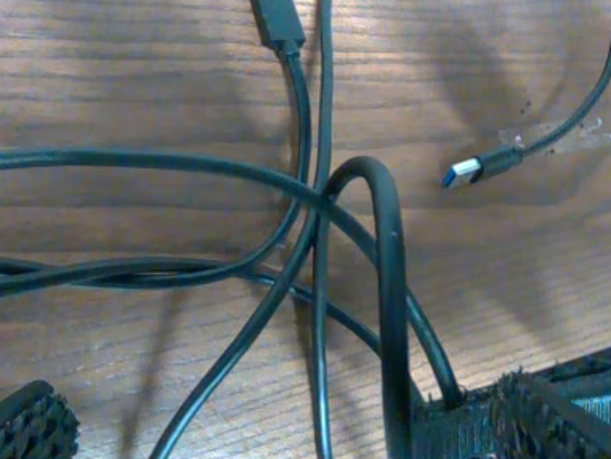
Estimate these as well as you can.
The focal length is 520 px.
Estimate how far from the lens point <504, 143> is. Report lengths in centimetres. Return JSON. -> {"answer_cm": 24.1}
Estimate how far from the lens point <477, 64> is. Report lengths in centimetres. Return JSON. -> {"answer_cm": 24.4}
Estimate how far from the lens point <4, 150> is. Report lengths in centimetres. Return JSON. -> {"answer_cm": 15.1}
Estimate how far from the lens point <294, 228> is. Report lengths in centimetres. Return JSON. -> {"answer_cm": 18.8}
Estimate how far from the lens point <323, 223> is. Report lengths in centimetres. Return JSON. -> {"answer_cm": 18.5}
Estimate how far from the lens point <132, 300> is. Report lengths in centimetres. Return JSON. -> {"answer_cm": 15.9}
